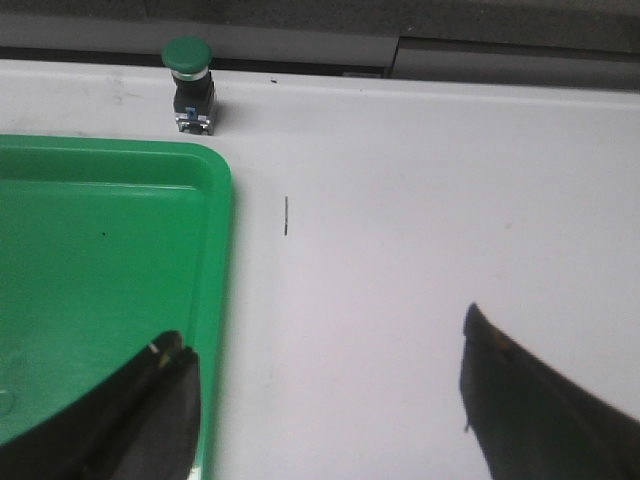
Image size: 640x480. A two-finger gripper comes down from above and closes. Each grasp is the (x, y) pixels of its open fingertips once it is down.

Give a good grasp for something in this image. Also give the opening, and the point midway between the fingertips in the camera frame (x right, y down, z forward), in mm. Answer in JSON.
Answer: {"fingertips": [[153, 84], [228, 79]], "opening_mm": 59, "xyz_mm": [-103, -120, 404]}

